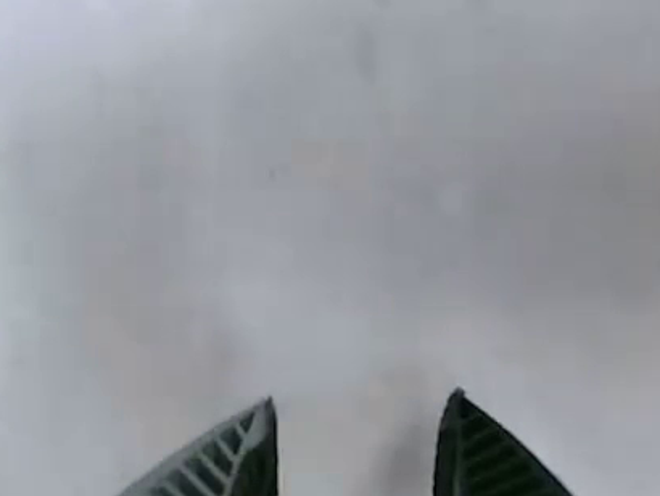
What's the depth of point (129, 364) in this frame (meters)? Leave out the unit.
0.159
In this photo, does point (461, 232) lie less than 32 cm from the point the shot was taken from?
yep
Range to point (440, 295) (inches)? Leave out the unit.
5.8
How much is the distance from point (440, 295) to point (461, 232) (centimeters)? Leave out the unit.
1.3
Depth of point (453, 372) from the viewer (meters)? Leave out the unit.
0.144
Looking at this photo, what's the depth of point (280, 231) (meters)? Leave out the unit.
0.156
